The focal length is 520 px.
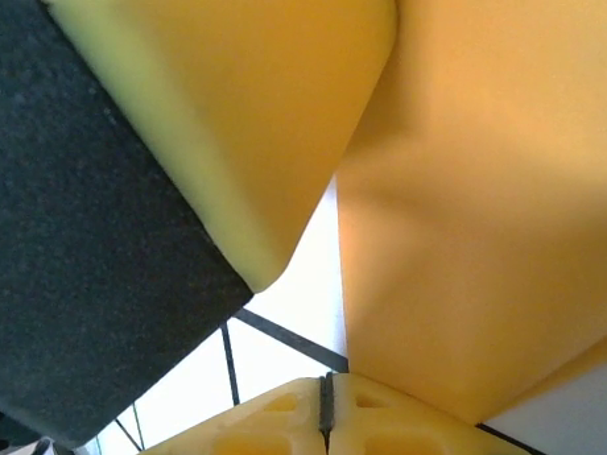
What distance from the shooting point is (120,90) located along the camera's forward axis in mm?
39

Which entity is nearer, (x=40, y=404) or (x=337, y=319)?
(x=40, y=404)

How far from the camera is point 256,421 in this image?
7.4 centimetres

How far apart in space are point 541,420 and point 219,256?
0.145 ft

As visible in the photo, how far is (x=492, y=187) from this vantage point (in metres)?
0.060

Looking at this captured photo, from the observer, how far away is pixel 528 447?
0.217 ft

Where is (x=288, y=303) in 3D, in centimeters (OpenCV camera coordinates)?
(-0.3, 1.5, 10.5)

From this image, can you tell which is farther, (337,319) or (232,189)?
(337,319)

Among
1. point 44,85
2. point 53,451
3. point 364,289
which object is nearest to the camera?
point 44,85

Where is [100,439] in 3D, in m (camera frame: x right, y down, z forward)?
(-0.122, 0.128, 0.318)

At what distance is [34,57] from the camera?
36 millimetres

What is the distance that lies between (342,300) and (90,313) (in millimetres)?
47

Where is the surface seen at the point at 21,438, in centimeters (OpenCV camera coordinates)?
(-4.1, 3.1, 7.7)

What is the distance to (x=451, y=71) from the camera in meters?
0.060

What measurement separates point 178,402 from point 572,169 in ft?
0.517

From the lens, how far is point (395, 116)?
6.9 centimetres

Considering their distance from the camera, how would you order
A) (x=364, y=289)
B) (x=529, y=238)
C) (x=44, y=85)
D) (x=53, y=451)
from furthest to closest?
(x=53, y=451)
(x=364, y=289)
(x=529, y=238)
(x=44, y=85)

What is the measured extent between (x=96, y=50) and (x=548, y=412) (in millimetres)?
62

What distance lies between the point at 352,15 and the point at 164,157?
0.028 metres

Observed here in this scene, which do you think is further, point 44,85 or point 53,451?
point 53,451

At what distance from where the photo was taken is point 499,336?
65mm

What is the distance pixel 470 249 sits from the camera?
65mm
